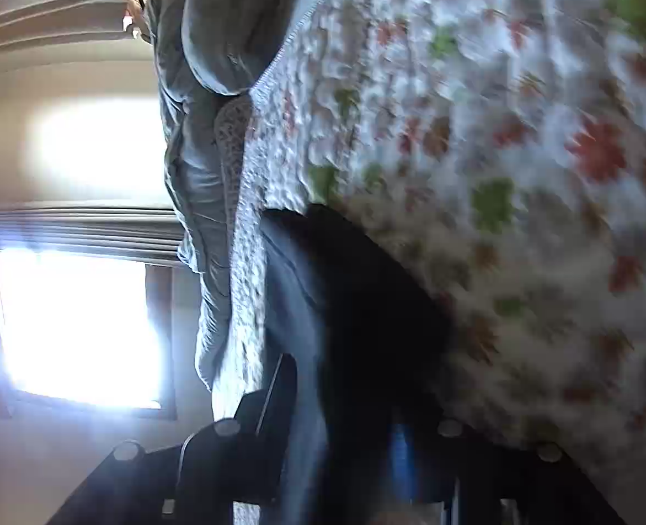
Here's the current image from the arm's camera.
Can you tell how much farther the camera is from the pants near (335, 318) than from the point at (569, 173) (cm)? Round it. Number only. 5
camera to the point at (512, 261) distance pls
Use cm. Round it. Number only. 8
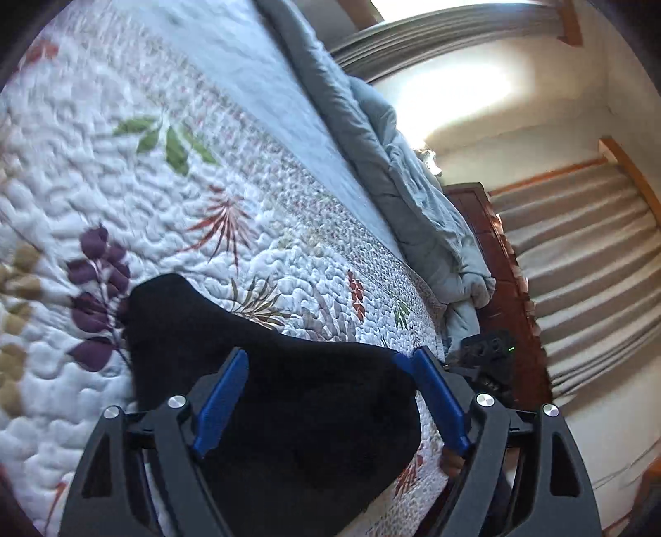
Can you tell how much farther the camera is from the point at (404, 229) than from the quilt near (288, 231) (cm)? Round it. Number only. 52
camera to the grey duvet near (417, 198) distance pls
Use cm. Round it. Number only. 85
